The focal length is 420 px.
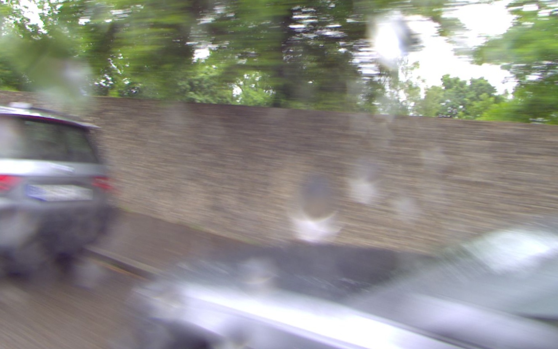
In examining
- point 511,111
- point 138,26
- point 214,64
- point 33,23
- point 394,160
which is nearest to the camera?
point 138,26

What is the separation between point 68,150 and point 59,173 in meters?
0.28

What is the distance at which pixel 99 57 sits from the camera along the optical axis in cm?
763

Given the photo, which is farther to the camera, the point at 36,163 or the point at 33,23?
the point at 33,23

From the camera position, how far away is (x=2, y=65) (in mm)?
11634

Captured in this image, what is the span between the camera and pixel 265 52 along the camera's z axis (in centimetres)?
467

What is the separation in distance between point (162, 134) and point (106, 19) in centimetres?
330

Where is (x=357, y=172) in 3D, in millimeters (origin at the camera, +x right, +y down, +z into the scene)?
(1119, -33, 5964)

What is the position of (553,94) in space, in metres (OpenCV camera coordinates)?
(6.41, -1.80, 9.87)

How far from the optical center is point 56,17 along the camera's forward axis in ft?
22.8

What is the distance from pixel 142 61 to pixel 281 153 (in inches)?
101

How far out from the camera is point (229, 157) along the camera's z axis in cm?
699

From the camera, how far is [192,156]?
290 inches

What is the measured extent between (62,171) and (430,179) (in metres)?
4.33

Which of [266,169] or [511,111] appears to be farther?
[511,111]

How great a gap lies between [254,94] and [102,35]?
148ft

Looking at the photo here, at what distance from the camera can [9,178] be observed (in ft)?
11.0

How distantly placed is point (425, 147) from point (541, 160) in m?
1.29

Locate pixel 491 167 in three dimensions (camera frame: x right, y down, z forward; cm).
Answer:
(260, -9, 518)

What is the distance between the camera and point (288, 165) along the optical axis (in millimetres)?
6482

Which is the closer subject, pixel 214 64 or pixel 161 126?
pixel 161 126

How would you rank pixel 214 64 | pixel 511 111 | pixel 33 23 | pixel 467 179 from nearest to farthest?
pixel 467 179
pixel 214 64
pixel 511 111
pixel 33 23

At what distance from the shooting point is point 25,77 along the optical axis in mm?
12076
